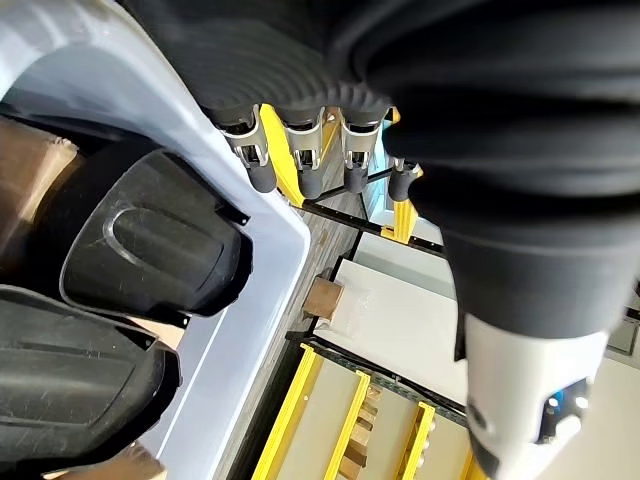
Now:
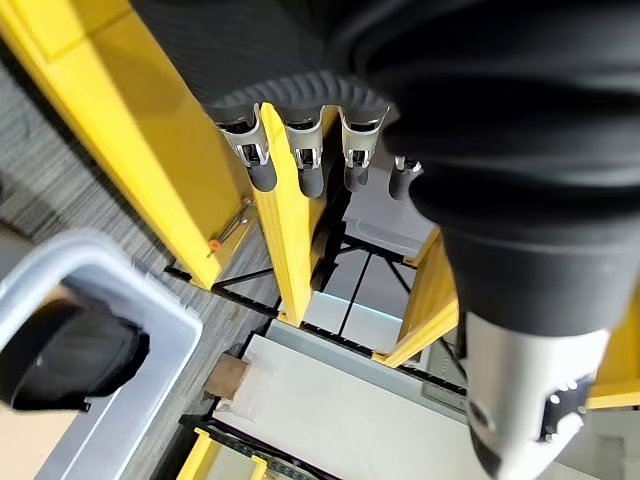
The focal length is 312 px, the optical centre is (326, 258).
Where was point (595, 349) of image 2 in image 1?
on the gripper
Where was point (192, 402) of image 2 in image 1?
[294, 320]
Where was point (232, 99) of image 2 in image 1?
on the gripper
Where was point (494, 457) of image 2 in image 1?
on the gripper
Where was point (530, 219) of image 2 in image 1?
on the gripper
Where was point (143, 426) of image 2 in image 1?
[259, 352]
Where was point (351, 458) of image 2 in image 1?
[456, 377]
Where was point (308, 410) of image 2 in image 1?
[407, 330]
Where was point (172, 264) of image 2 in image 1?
hidden
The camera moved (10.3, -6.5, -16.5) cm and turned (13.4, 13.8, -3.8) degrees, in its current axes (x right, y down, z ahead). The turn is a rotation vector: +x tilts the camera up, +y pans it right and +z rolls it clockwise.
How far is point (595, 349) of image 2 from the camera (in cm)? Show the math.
Same point in image 1: it moves with the camera, so can't triangulate
Depth by eye ≈ 6.2 cm
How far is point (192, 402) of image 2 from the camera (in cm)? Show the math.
Same point in image 1: (294, 320)
Lens distortion: small
With the camera's turn undone = (294, 320) rotated by (-13.4, -13.8, 3.8) degrees = (201, 403)
Disparity in x = 201 − 192 = 9 px, too small to triangulate
Depth by eye ≈ 164.1 cm
